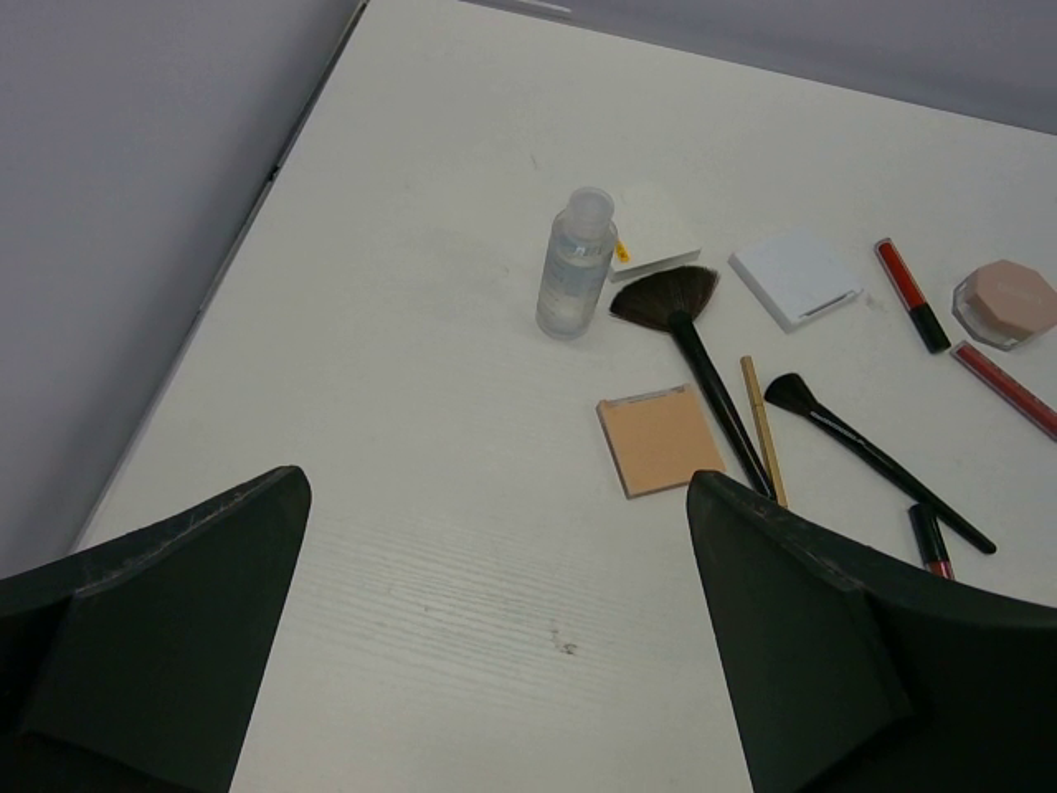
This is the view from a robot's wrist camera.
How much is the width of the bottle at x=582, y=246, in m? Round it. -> 0.04 metres
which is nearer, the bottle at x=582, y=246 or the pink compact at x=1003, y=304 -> the bottle
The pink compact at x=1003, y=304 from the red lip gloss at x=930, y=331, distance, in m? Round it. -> 0.05 metres
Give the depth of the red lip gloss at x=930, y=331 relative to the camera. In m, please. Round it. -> 0.48 metres
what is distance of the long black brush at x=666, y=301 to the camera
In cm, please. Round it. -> 47 centimetres
